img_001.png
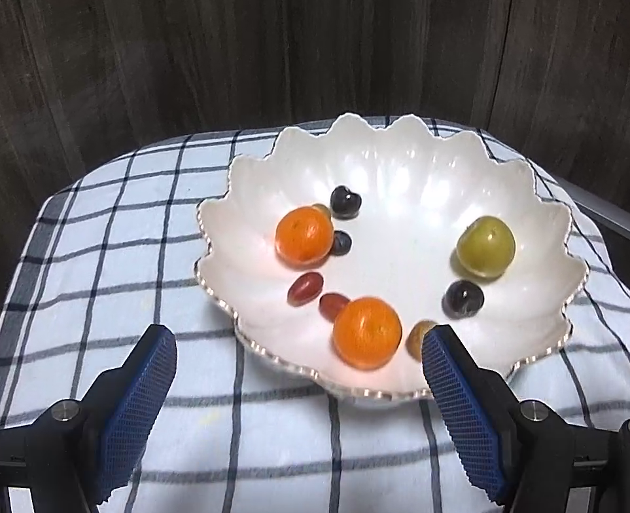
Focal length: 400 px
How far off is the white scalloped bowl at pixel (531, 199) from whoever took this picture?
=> around 30.4cm
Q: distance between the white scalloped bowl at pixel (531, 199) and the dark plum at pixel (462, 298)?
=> around 11.5cm
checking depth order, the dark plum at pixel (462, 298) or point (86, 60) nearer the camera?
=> the dark plum at pixel (462, 298)
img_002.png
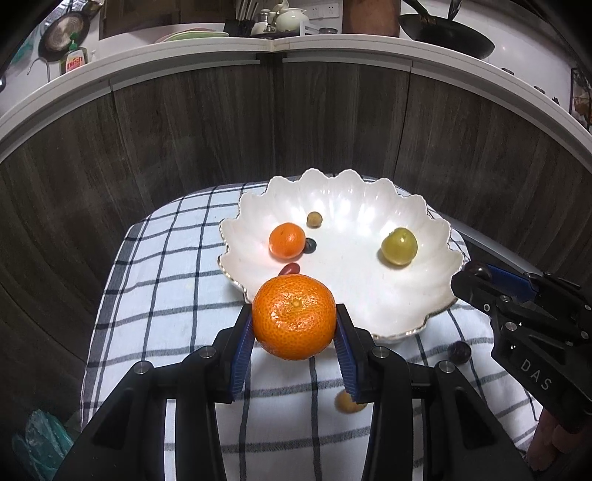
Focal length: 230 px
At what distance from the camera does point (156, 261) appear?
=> around 29.2cm
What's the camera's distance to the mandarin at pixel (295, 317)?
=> around 9.5cm
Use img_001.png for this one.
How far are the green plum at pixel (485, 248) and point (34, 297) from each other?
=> around 37.9cm
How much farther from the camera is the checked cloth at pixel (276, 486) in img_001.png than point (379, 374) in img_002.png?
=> 14.2cm
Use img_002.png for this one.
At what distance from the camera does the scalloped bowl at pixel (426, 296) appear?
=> around 21.8cm
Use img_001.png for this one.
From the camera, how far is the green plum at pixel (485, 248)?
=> around 28.3cm
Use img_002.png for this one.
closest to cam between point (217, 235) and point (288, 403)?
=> point (288, 403)
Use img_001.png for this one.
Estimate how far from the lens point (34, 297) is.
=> around 29.3cm
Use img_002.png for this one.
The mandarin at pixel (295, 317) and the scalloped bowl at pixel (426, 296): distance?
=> around 19.2cm
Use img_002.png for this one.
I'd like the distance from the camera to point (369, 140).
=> around 48.1cm
